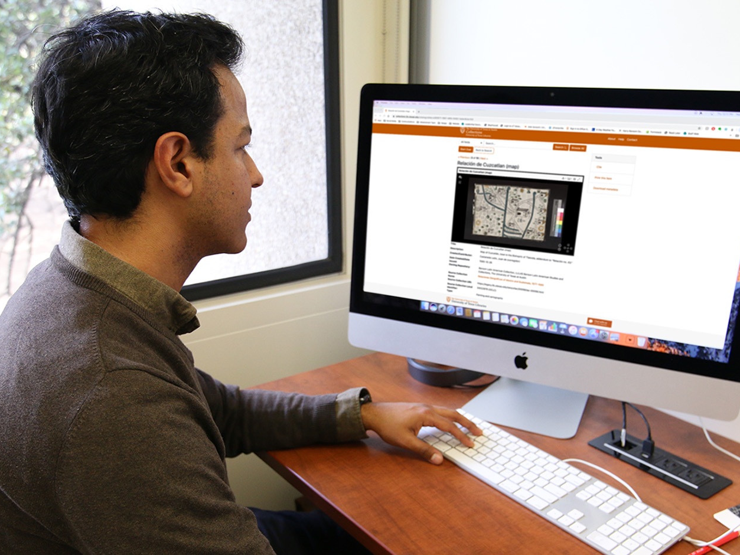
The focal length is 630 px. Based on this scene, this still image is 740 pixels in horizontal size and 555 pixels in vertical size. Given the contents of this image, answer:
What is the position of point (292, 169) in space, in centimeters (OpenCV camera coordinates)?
(-19, -27, 158)

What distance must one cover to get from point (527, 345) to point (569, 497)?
0.26 meters

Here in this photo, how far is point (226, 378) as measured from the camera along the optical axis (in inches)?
57.3

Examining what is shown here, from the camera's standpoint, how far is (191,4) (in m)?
1.37

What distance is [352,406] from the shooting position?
103cm

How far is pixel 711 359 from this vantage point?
90cm

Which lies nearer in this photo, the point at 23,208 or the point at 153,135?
the point at 153,135

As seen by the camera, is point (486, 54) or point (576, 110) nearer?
point (576, 110)

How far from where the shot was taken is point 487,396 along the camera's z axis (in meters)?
1.17

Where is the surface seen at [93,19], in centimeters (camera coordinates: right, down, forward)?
(-35, -33, 81)

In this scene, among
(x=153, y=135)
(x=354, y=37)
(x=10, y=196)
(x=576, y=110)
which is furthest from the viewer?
(x=354, y=37)

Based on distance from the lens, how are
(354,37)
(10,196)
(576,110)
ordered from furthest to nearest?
(354,37) → (10,196) → (576,110)

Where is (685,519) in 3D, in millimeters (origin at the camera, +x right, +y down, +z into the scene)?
(426, 327, 838)

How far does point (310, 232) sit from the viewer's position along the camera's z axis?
1650 millimetres

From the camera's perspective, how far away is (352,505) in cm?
87

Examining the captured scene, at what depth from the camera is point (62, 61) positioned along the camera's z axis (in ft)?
2.51

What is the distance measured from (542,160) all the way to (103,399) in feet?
2.32

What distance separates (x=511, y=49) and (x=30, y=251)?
3.54ft

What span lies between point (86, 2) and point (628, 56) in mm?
1046

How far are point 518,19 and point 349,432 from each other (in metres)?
0.92

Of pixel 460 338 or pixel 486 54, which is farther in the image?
pixel 486 54

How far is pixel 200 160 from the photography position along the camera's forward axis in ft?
2.68

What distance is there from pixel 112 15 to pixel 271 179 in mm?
750
